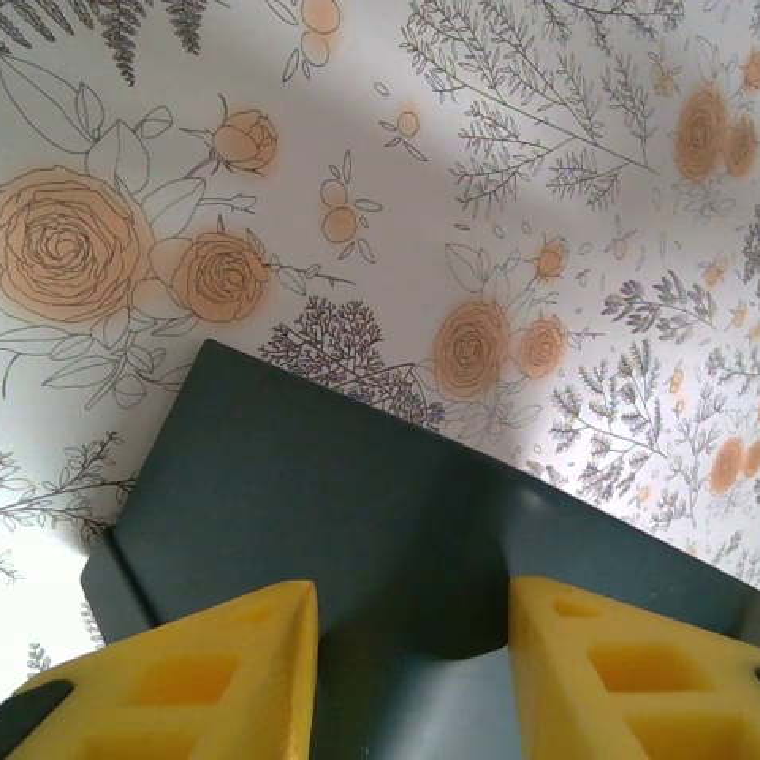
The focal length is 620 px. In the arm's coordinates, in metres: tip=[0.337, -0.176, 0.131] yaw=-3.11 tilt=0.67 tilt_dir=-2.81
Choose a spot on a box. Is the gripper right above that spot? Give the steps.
Box: pixel (363, 491)
Where the gripper would land: (411, 606)
Error right in the image ≈ 0.003 m
Error up in the image ≈ 0.012 m
Image right, in the arm's axes = (cos(yaw), sin(yaw)) = (cos(-3.11), sin(-3.11)) = (-1.000, -0.032)
Image up, in the arm's axes = (-sin(yaw), cos(yaw)) = (0.032, -1.000)
Move = error right · image right + error up · image up = 0.003 · (-1.000, -0.032) + 0.012 · (0.032, -1.000) = (-0.003, -0.012) m
Goal = tip + move = (0.337, -0.176) + (-0.003, -0.012) = (0.334, -0.188) m
Distance to move = √((-0.003)² + (-0.012)²) = 0.012 m
Lined up (within 0.02 m)? 0.012 < 0.02, so yes
